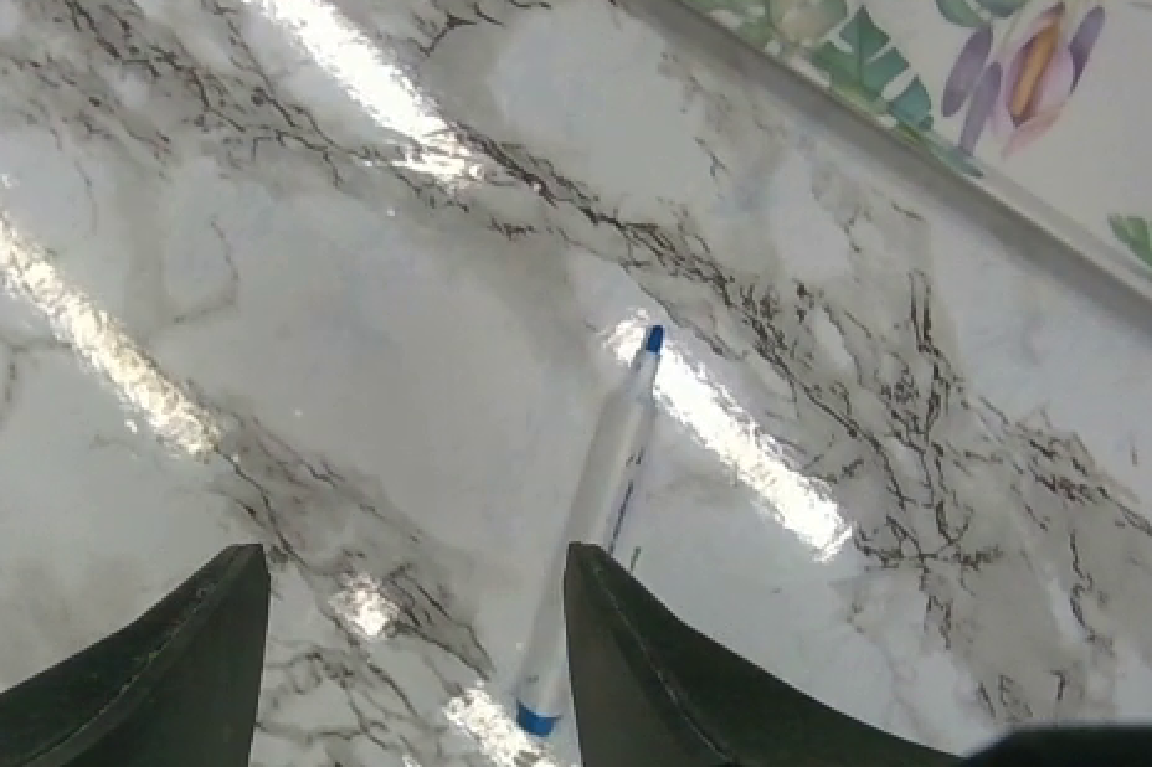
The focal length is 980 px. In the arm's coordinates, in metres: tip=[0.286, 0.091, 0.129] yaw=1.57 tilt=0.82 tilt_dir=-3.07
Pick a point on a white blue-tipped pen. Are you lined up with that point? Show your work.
White blue-tipped pen: pixel (621, 440)
Spot straight below the gripper: (461, 488)
Gap right in the image ≈ 0.042 m
Gap up in the image ≈ 0.013 m
Image right, in the arm's axes = (cos(yaw), sin(yaw)) = (cos(1.57), sin(1.57)) = (0.001, 1.000)
Image up, in the arm's axes = (-sin(yaw), cos(yaw)) = (-1.000, 0.001)
Move = gap right × image right + gap up × image up = 0.042 × (0.001, 1.000) + 0.013 × (-1.000, 0.001) = (-0.013, 0.042) m
Target = tip + move = (0.286, 0.091) + (-0.013, 0.042) = (0.273, 0.133) m
Distance to move = √((-0.013)² + 0.042²) = 0.044 m
Lined up (within 0.02 m)? 0.044 ≥ 0.02, so no
